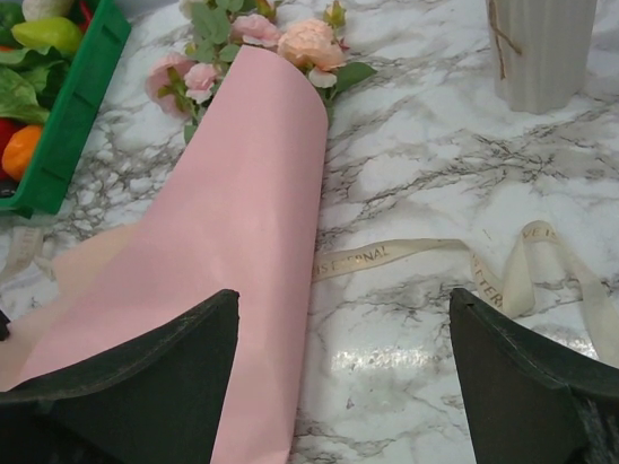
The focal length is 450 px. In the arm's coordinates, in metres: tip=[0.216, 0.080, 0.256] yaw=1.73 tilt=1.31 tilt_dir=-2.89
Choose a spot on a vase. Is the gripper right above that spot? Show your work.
Vase: pixel (543, 35)
Where the gripper would land: (453, 381)
Gap right in the image ≈ 0.107 m
Gap up in the image ≈ 0.238 m
Image right, in the arm's axes = (cos(yaw), sin(yaw)) = (cos(1.73), sin(1.73)) = (-0.159, 0.987)
Image up, in the arm's axes = (-sin(yaw), cos(yaw)) = (-0.987, -0.159)
Move = gap right * image right + gap up * image up = 0.107 * (-0.159, 0.987) + 0.238 * (-0.987, -0.159) = (-0.252, 0.068) m
New position = tip + move = (0.216, 0.080) + (-0.252, 0.068) = (-0.036, 0.148) m
Distance to move = sqrt((-0.252)^2 + 0.068^2) = 0.261 m
Lined up (within 0.02 m)? 0.261 >= 0.02, so no
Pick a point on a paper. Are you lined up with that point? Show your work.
Paper: pixel (234, 251)
Where the gripper would land: (453, 381)
Gap right in the image ≈ -0.166 m
Gap up in the image ≈ 0.107 m
Image right, in the arm's axes = (cos(yaw), sin(yaw)) = (cos(1.73), sin(1.73)) = (-0.159, 0.987)
Image up, in the arm's axes = (-sin(yaw), cos(yaw)) = (-0.987, -0.159)
Move = gap right * image right + gap up * image up = -0.166 * (-0.159, 0.987) + 0.107 * (-0.987, -0.159) = (-0.079, -0.181) m
New position = tip + move = (0.216, 0.080) + (-0.079, -0.181) = (0.137, -0.101) m
Distance to move = sqrt((-0.079)^2 + (-0.181)^2) = 0.197 m
Lined up (within 0.02 m)? 0.197 >= 0.02, so no
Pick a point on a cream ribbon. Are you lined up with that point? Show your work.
Cream ribbon: pixel (526, 273)
Where the gripper would land: (453, 381)
Gap right in the image ≈ 0.068 m
Gap up in the image ≈ 0.079 m
Image right, in the arm's axes = (cos(yaw), sin(yaw)) = (cos(1.73), sin(1.73)) = (-0.159, 0.987)
Image up, in the arm's axes = (-sin(yaw), cos(yaw)) = (-0.987, -0.159)
Move = gap right * image right + gap up * image up = 0.068 * (-0.159, 0.987) + 0.079 * (-0.987, -0.159) = (-0.089, 0.055) m
New position = tip + move = (0.216, 0.080) + (-0.089, 0.055) = (0.127, 0.135) m
Distance to move = sqrt((-0.089)^2 + 0.055^2) = 0.105 m
Lined up (within 0.02 m)? 0.105 >= 0.02, so no
